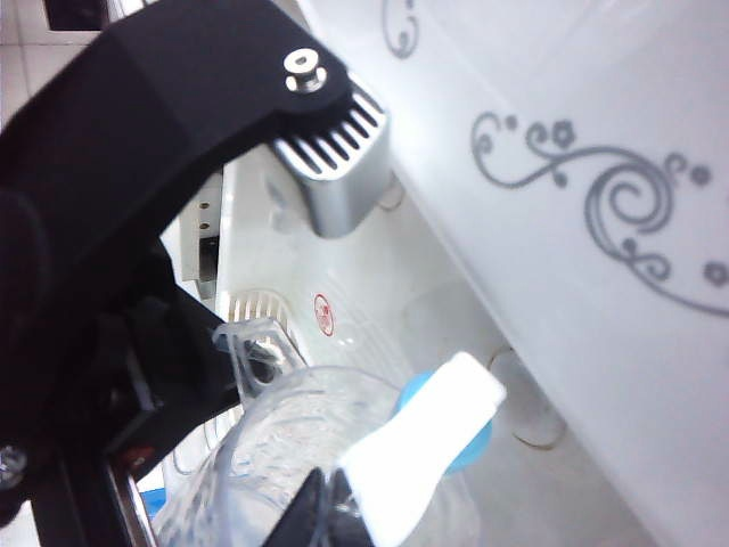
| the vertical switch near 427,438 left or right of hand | right |
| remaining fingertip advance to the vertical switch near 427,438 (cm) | 0.7 |
